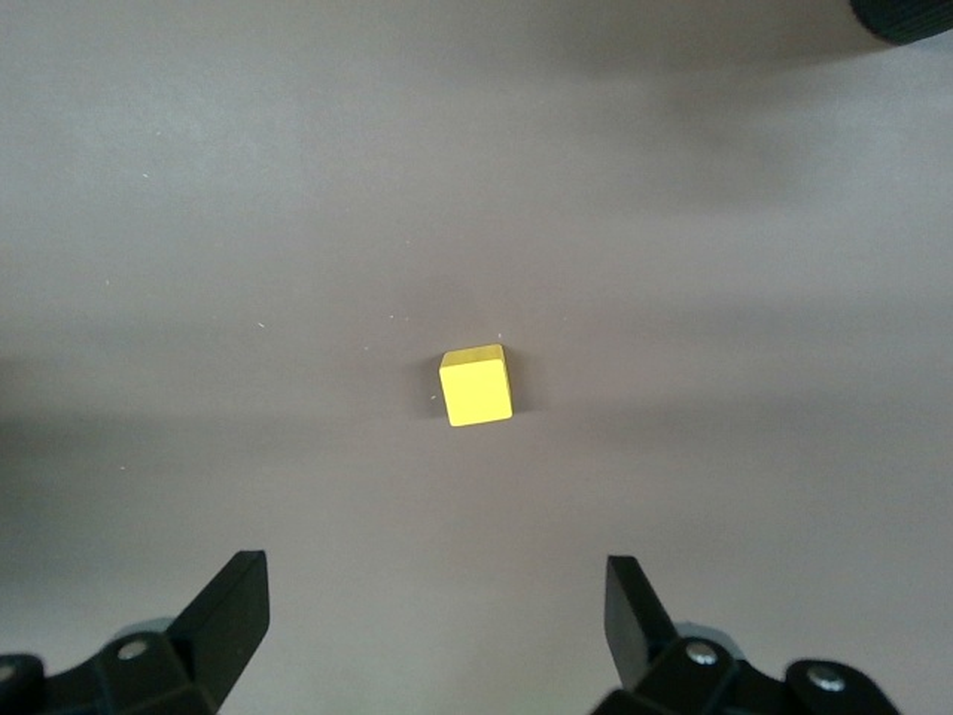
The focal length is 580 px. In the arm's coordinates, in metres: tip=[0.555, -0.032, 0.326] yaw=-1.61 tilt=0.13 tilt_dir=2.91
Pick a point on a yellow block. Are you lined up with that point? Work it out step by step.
Yellow block: at (474, 380)
Going straight down, the gripper lands at: (473, 336)
Offset right in the image ≈ 0.002 m
Offset up in the image ≈ -0.024 m
Image right, in the arm's axes = (cos(yaw), sin(yaw)) = (cos(-1.61), sin(-1.61)) = (-0.039, -0.999)
Image up, in the arm's axes = (-sin(yaw), cos(yaw)) = (0.999, -0.039)
Move = offset right · image right + offset up · image up = 0.002 · (-0.039, -0.999) + (-0.024) · (0.999, -0.039) = (-0.024, -0.001) m
Target = tip + move = (0.555, -0.032) + (-0.024, -0.001) = (0.531, -0.033) m
Length of the move = √((-0.024)² + (-0.001)²) = 0.024 m
Lined up (within 0.02 m)? 0.024 ≥ 0.02, so no
